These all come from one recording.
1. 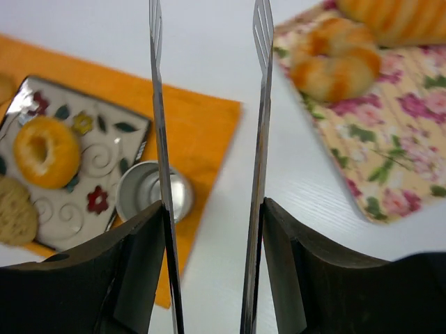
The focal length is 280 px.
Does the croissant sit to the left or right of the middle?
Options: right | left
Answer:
right
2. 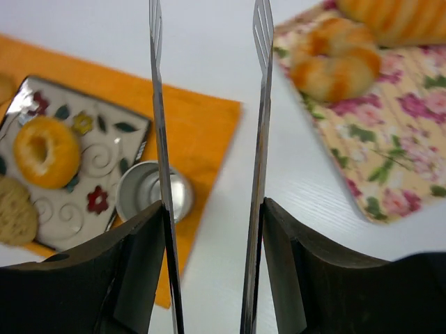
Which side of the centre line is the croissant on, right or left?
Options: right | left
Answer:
right
